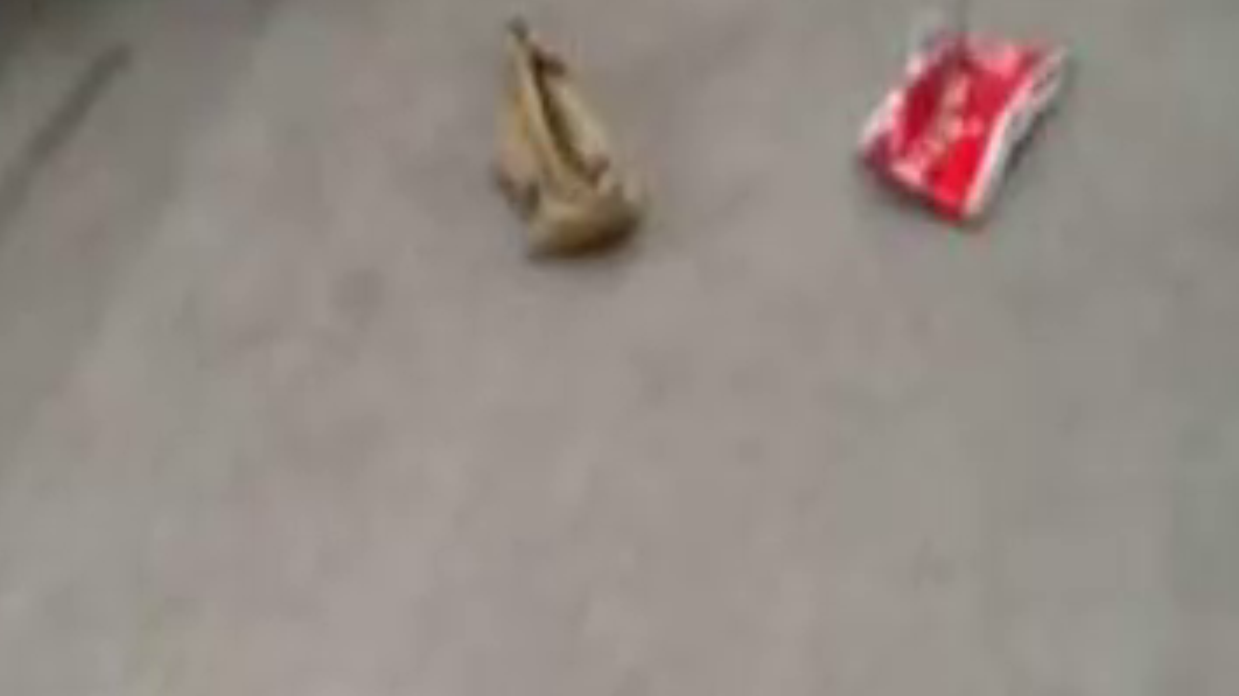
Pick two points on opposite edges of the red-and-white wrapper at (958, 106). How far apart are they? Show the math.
Physical size ≈ 7.7 cm
Opposite edges: (905, 73), (1021, 144)
Size in the image = √((1021 − 905)² + (144 − 73)²) = 136 px
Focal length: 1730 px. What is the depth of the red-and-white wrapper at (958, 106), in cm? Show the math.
Distance = focal length × physical size ÷ size in the image = 1730 × 7.7 ÷ 136 = 97.9 cm
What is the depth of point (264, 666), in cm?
87.7
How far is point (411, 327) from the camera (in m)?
1.077
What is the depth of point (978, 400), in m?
0.874
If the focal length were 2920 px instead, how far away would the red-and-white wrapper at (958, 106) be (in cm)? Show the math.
Distance = focal length × physical size ÷ size in the image = 2920 × 7.7 ÷ 136 = 165.3 cm
